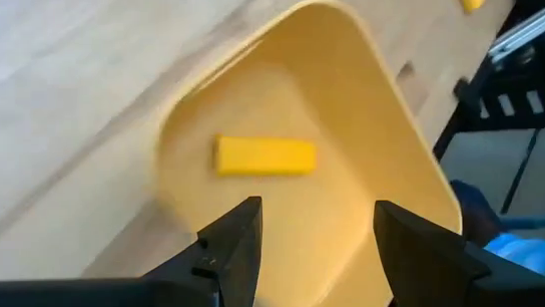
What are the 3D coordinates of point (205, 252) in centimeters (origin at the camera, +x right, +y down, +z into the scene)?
(-1.4, 2.1, 6.9)

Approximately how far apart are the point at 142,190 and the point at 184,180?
0.083ft

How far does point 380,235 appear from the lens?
9.1 centimetres

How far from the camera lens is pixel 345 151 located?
0.873ft

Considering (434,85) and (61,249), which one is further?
(434,85)

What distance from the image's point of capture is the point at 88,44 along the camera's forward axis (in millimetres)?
186

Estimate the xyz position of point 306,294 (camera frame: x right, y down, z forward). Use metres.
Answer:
(0.026, 0.110, 0.250)

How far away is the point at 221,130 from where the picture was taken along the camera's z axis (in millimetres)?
224

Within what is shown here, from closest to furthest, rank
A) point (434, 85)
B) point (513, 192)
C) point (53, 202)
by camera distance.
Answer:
1. point (53, 202)
2. point (434, 85)
3. point (513, 192)

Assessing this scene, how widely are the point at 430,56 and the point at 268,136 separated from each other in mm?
219

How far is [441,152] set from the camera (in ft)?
1.161

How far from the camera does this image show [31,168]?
0.566 feet

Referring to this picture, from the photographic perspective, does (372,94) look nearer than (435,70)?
Yes

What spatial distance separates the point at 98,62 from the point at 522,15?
1.736ft

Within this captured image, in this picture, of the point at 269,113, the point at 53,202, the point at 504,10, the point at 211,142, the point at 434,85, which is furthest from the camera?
the point at 504,10

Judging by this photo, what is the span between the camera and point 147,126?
201mm

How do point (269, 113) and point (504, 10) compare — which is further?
point (504, 10)

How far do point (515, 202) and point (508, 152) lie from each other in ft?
1.144

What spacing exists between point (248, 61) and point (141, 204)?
0.384ft

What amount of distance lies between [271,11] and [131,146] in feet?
0.460

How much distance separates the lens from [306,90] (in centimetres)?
24.6

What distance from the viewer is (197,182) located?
0.701ft

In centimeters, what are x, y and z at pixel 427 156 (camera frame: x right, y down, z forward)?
(10.5, 0.2, 21.4)
